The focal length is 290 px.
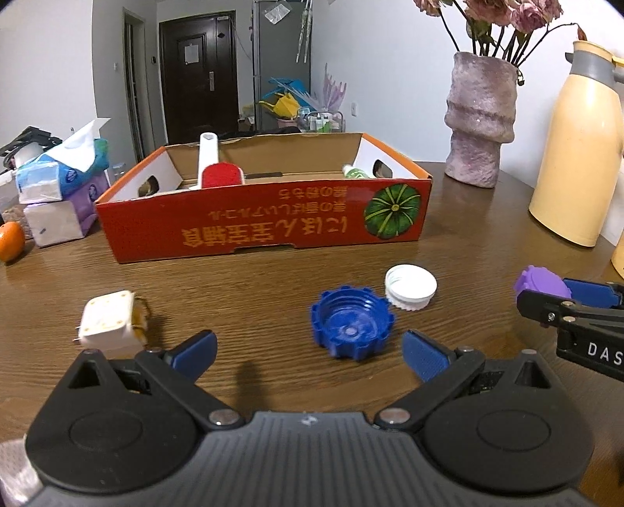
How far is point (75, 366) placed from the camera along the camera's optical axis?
2.68 inches

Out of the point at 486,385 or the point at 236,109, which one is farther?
the point at 236,109

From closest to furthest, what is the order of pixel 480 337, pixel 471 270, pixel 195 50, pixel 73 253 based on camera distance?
pixel 480 337 < pixel 471 270 < pixel 73 253 < pixel 195 50

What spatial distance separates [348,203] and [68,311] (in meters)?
0.28

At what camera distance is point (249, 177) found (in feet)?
1.47

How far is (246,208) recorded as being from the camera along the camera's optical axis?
0.24 meters

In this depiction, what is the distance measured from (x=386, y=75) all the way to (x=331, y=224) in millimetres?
1284

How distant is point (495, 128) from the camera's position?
0.38m

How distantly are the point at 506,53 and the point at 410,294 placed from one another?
1.446 feet

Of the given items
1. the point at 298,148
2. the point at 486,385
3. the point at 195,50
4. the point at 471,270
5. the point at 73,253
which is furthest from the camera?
the point at 195,50

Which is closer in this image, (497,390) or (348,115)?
(497,390)

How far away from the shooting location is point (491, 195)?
43.1 cm

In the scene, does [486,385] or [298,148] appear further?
[298,148]

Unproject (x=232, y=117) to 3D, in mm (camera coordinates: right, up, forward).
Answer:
(-1209, 2199, 4021)

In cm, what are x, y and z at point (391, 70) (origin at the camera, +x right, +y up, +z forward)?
(37.5, 88.5, 111.9)

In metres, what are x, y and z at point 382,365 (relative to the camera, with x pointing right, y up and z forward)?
(0.045, -0.066, 0.173)

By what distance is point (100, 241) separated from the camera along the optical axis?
301 mm

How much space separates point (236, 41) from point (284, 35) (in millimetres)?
1797

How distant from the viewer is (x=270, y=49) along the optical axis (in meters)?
2.22

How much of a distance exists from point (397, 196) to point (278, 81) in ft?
7.94

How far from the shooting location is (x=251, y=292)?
0.753ft

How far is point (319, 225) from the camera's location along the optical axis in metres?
0.27

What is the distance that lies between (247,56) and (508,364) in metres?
4.72
